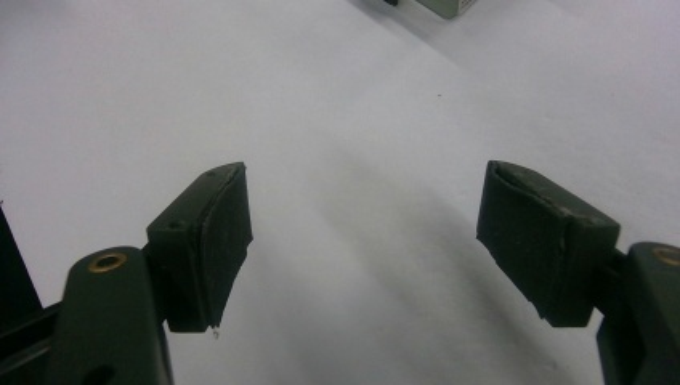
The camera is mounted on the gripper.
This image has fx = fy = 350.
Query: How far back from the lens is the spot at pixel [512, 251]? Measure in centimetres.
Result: 8.5 centimetres.
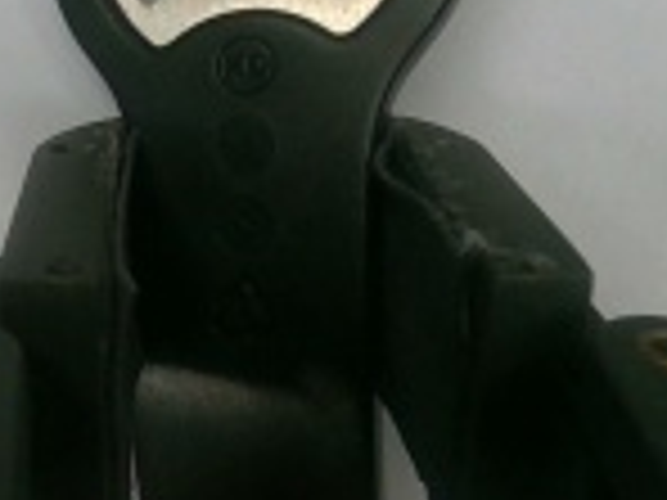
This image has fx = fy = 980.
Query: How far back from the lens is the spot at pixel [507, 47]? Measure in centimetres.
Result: 11.3 centimetres.
